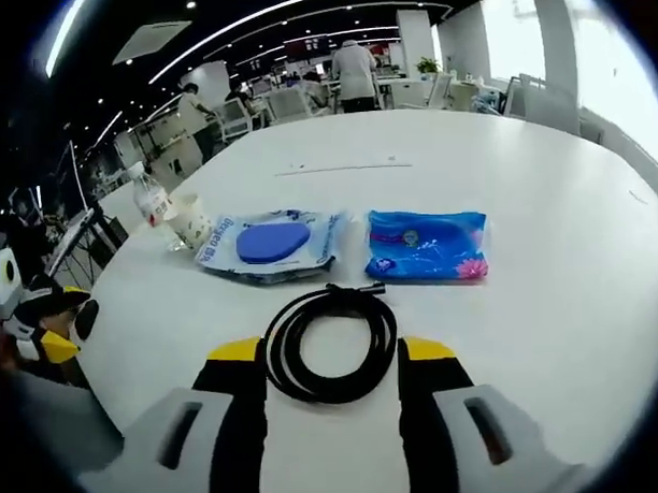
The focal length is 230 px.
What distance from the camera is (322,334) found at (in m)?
0.194

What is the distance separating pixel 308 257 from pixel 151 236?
0.451m

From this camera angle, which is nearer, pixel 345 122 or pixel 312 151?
pixel 312 151

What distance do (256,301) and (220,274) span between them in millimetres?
83

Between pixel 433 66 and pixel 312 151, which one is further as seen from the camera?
pixel 433 66

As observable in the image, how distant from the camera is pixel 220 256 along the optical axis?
0.975 feet

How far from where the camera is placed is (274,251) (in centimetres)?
27.2

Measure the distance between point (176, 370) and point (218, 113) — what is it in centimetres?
308.1

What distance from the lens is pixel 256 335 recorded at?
20.4 centimetres

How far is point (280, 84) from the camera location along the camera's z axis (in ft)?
8.914

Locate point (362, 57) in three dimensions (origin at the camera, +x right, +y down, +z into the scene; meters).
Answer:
(0.352, -1.970, 1.743)

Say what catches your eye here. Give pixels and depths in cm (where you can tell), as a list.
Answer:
- round white desk (541, 270)
- coiled black cable (330, 343)
- pale paper cup (194, 220): 29.3 cm
- blue oval lid (270, 245): 28.2 cm
- bright blue patterned wipes pack (427, 246): 22.2 cm

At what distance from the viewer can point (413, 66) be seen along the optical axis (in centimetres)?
343.1

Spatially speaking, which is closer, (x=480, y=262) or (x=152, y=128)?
(x=480, y=262)

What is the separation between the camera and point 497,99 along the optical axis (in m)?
1.511

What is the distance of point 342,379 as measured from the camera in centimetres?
15.3

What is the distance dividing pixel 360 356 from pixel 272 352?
0.251 ft

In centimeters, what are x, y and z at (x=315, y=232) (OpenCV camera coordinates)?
(-1.7, -1.8, 29.1)
